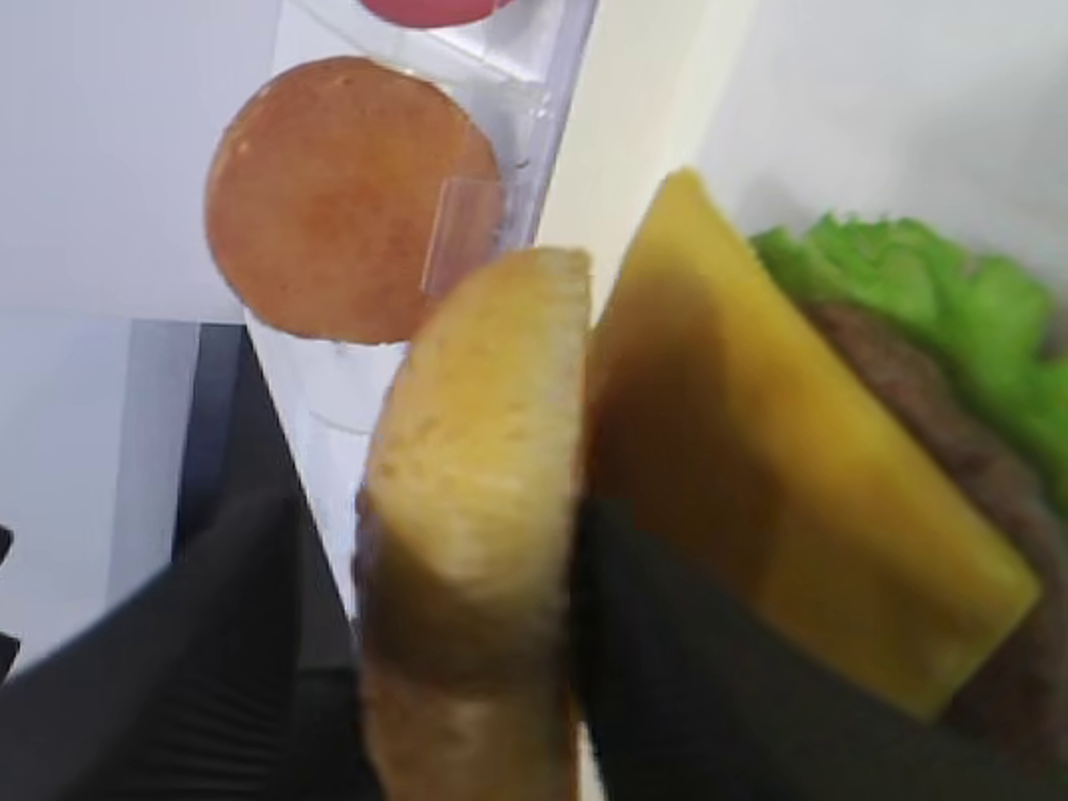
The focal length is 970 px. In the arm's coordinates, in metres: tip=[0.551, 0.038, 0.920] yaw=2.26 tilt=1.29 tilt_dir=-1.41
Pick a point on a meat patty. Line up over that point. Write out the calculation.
Meat patty: at (963, 449)
Where the gripper would land: (444, 540)
Offset right in the picture ≈ 0.027 m
Offset up in the picture ≈ 0.011 m
Picture right, in the arm's axes = (cos(yaw), sin(yaw)) = (cos(2.26), sin(2.26)) = (-0.636, 0.772)
Picture up, in the arm's axes = (-sin(yaw), cos(yaw)) = (-0.772, -0.636)
Move = offset right · picture right + offset up · picture up = 0.027 · (-0.636, 0.772) + 0.011 · (-0.772, -0.636) = (-0.026, 0.014) m
New position = tip + move = (0.551, 0.038) + (-0.026, 0.014) = (0.525, 0.052) m
Distance to move = √((-0.026)² + 0.014²) = 0.030 m
Lined up already (within 0.02 m)? 0.030 ≥ 0.02, so no
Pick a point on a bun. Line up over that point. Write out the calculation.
Bun: at (471, 650)
Where the gripper would land: (444, 540)
Offset right in the picture ≈ 0.012 m
Offset up in the picture ≈ -0.012 m
Picture right, in the arm's axes = (cos(yaw), sin(yaw)) = (cos(2.26), sin(2.26)) = (-0.636, 0.772)
Picture up, in the arm's axes = (-sin(yaw), cos(yaw)) = (-0.772, -0.636)
Move = offset right · picture right + offset up · picture up = 0.012 · (-0.636, 0.772) + (-0.012) · (-0.772, -0.636) = (0.002, 0.017) m
New position = tip + move = (0.551, 0.038) + (0.002, 0.017) = (0.553, 0.055) m
Distance to move = √(0.002² + 0.017²) = 0.017 m
Lined up already (within 0.02 m)? 0.017 < 0.02, so yes
